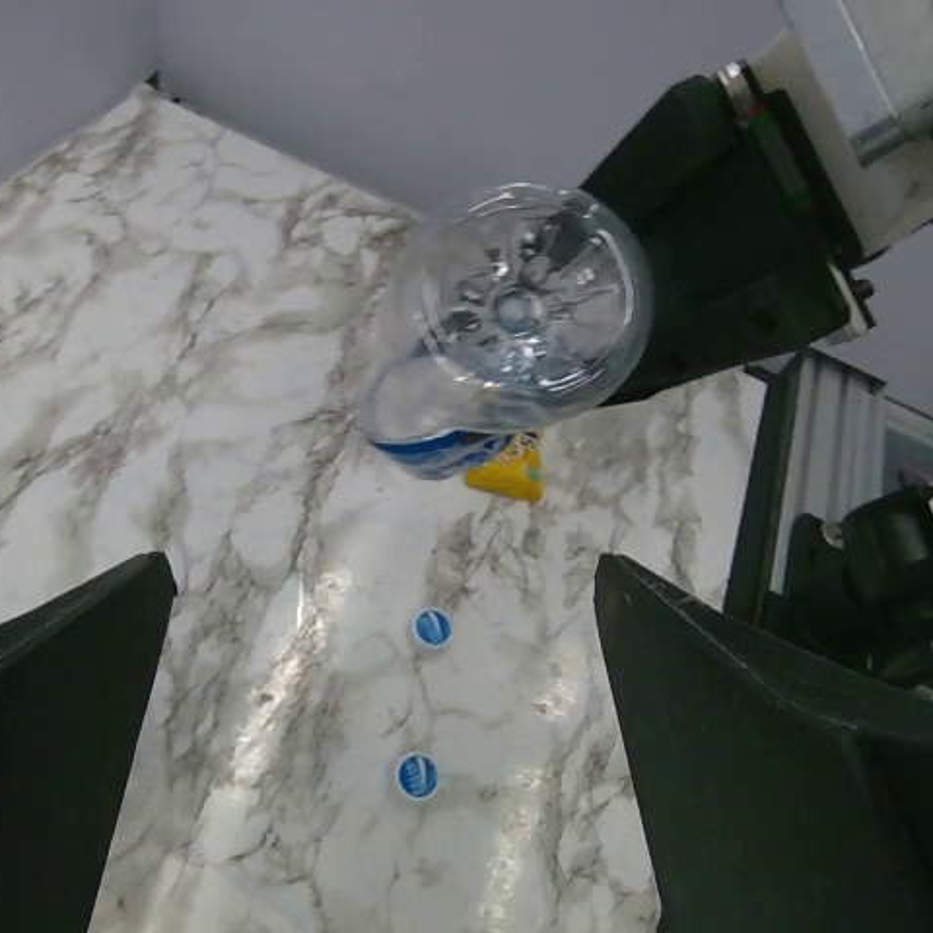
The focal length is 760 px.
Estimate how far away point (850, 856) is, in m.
0.064
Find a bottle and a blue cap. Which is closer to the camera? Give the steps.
Bottle: pixel (516, 310), depth: about 18.0 cm
Blue cap: pixel (416, 776), depth: about 45.6 cm
Depths: 18.0 < 45.6
Answer: bottle
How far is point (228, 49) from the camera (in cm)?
77.6
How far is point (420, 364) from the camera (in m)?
0.185
